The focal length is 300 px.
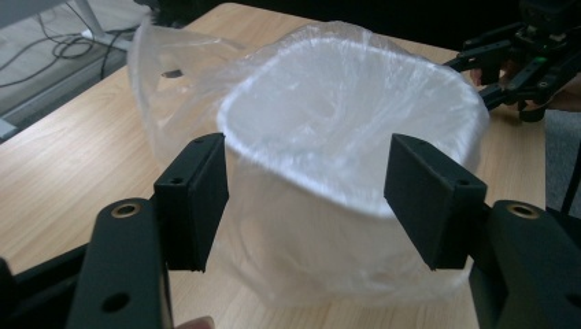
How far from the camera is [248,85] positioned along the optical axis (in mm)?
180

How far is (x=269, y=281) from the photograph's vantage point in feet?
0.843

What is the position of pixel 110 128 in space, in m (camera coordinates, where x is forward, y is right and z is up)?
(0.389, -0.235, 0.047)

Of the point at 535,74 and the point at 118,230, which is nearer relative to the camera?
the point at 118,230

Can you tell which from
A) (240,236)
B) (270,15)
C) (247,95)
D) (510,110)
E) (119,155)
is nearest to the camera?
(247,95)

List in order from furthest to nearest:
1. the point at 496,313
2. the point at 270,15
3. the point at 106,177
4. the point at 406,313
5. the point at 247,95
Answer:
the point at 270,15 → the point at 106,177 → the point at 406,313 → the point at 247,95 → the point at 496,313

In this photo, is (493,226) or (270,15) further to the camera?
(270,15)

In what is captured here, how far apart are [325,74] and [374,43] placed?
4.1cm

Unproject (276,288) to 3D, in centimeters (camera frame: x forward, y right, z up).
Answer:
(25.3, -1.1, -10.6)

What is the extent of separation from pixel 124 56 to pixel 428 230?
194.7 centimetres

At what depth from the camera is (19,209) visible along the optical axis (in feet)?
1.020

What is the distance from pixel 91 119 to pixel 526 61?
0.526 metres

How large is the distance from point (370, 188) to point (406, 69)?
10.2cm

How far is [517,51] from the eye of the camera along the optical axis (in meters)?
0.312

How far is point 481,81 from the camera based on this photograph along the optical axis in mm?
365

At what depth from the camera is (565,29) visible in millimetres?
283

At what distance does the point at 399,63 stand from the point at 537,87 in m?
0.188

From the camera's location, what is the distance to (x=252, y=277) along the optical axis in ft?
0.852

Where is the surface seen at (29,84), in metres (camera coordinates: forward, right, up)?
(1.508, -1.330, 0.408)

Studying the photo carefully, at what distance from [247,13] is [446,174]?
2.028 ft

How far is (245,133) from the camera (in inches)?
6.20

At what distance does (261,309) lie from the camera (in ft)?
0.796

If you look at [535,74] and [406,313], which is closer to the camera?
[406,313]
